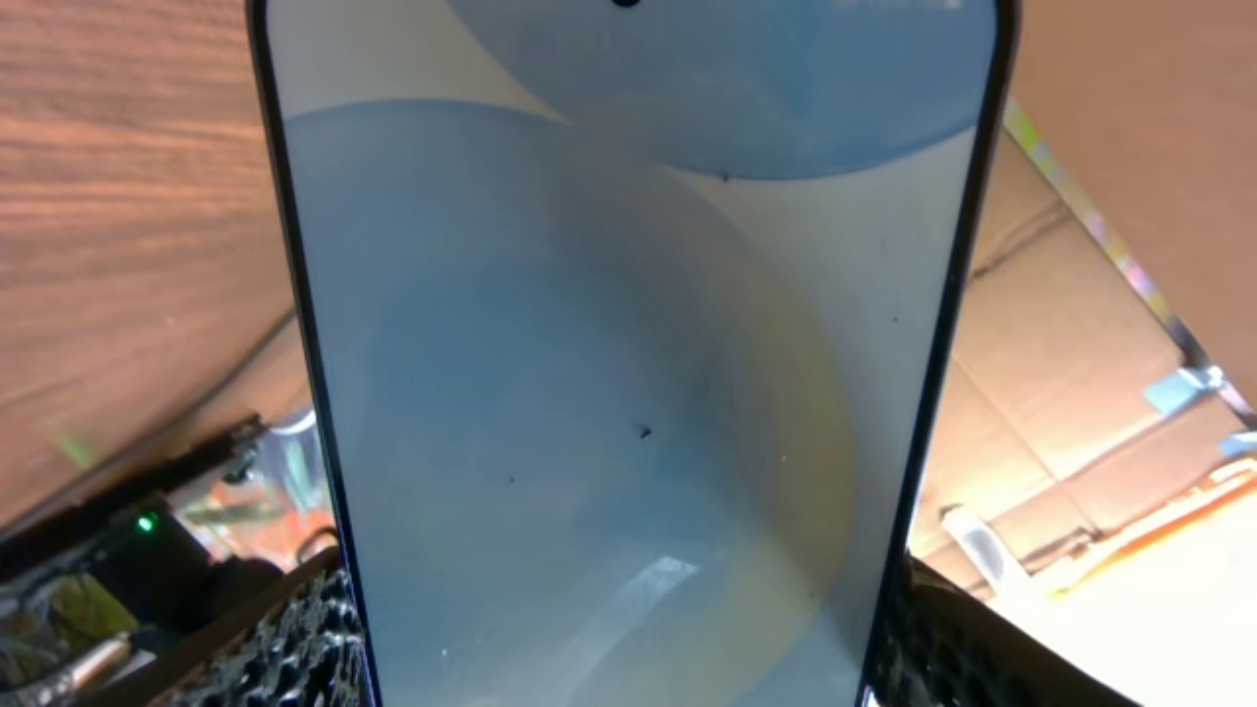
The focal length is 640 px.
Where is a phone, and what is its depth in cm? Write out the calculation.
Location: (631, 197)
Edge pixels: (307, 353), (945, 353)
Size in pixels = 945 - 307 = 638 px
Actual size ≈ 7.5 cm
Distance = focal length × actual size / size in pixels = 640 × 7.5 / 638 = 7.5 cm
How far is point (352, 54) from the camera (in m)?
0.064
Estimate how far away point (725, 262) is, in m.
0.071
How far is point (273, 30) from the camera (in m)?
0.063
